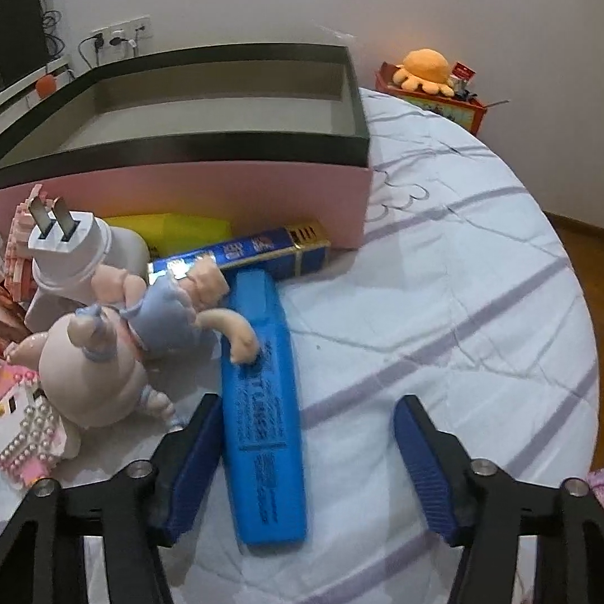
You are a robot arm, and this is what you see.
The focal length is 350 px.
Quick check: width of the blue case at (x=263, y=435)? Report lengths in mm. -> 25
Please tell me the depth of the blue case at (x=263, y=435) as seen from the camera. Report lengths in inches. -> 4.0
